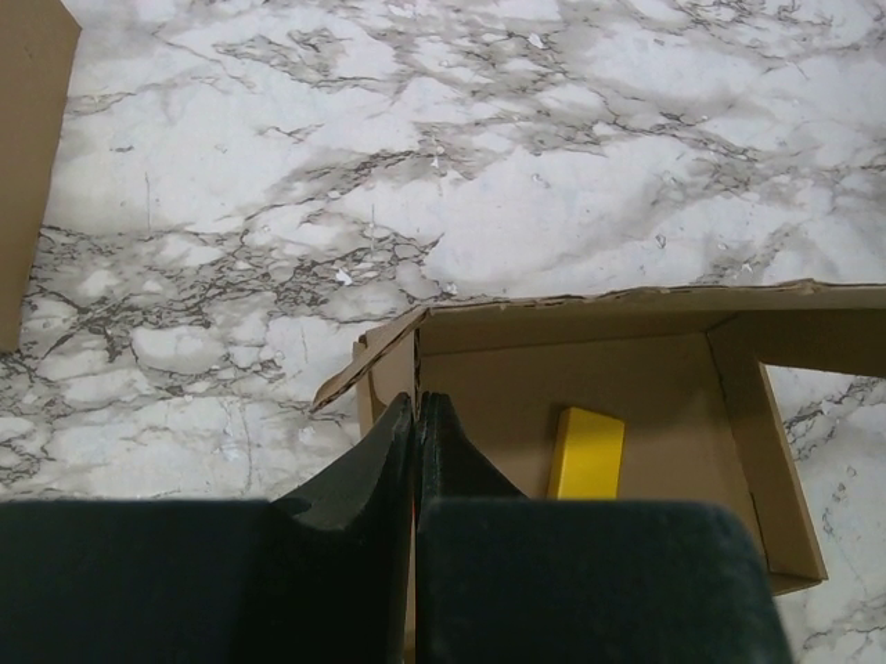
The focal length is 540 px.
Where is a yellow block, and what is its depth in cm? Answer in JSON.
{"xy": [586, 466], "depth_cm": 25.2}
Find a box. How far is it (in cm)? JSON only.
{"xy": [38, 31], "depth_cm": 24.8}
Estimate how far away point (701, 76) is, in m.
0.364
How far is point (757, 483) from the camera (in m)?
0.274
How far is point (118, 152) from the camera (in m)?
0.268
